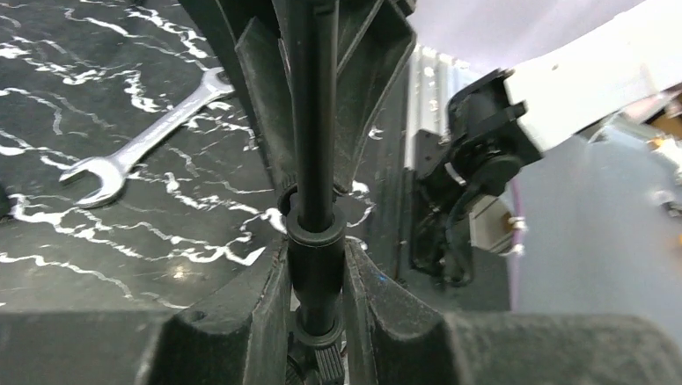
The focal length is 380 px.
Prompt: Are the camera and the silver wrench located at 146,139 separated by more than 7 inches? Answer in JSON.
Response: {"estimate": true}

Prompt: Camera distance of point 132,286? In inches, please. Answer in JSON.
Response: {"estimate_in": 11.3}

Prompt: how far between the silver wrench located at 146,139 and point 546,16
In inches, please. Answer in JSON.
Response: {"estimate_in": 21.9}

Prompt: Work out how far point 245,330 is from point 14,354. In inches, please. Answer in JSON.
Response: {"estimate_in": 1.3}

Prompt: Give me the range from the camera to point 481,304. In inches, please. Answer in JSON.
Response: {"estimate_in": 15.3}

